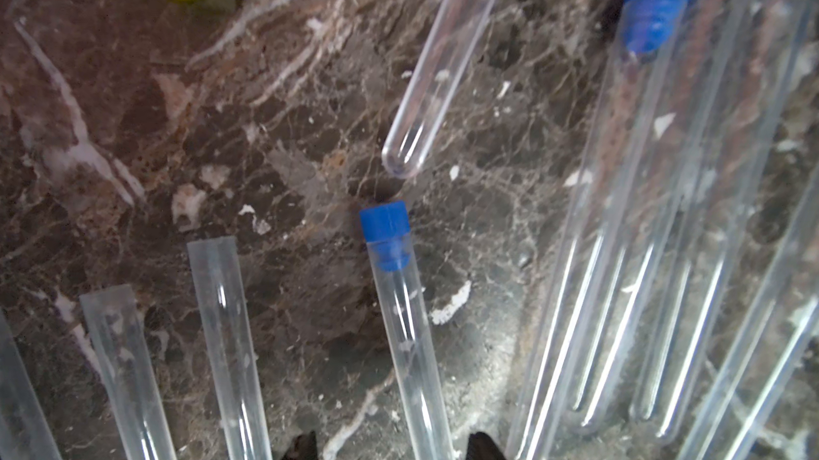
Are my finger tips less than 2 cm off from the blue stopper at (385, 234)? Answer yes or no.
no
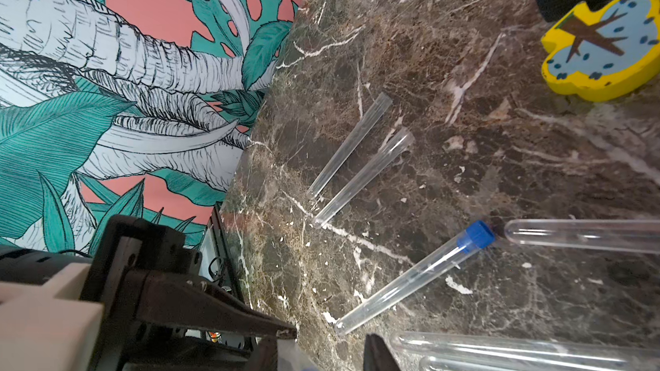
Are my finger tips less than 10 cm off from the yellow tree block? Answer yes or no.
no
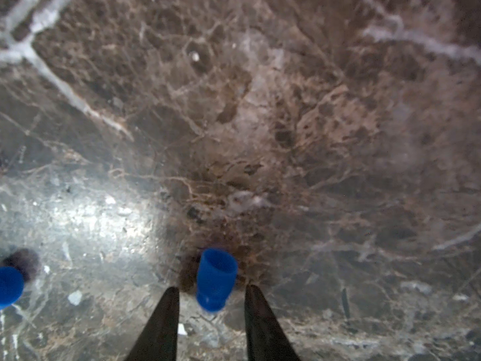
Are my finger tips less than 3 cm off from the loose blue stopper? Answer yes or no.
yes
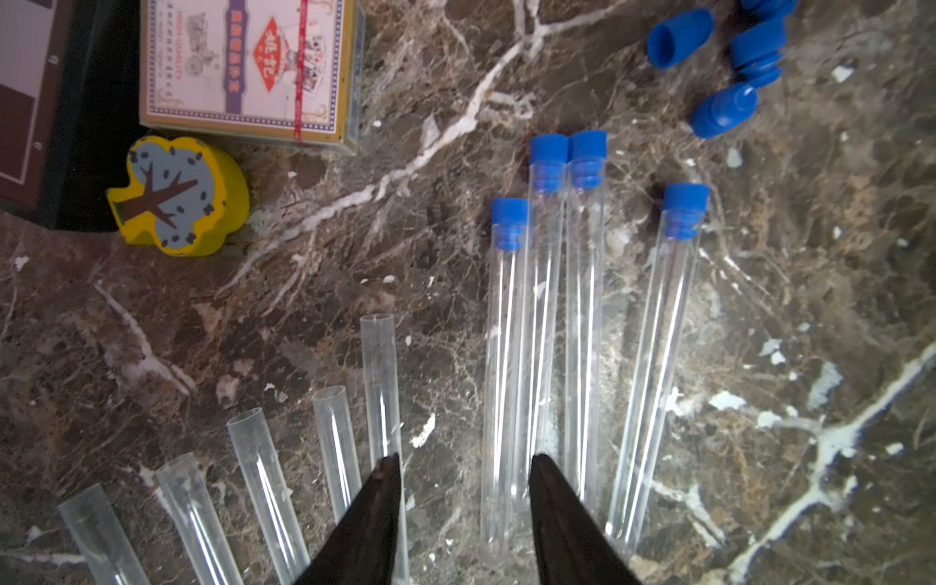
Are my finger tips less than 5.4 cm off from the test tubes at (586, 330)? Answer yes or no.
no
